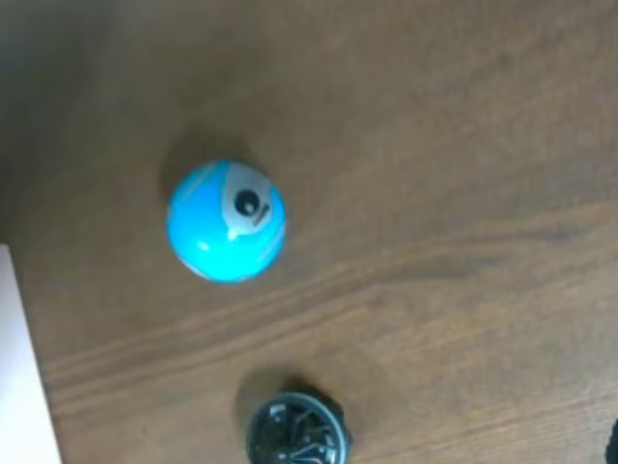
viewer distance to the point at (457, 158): 307 mm
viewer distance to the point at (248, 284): 338 mm
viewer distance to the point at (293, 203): 332 mm
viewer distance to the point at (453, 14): 310 mm
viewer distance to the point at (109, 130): 370 mm
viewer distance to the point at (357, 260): 320 mm
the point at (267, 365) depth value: 333 mm
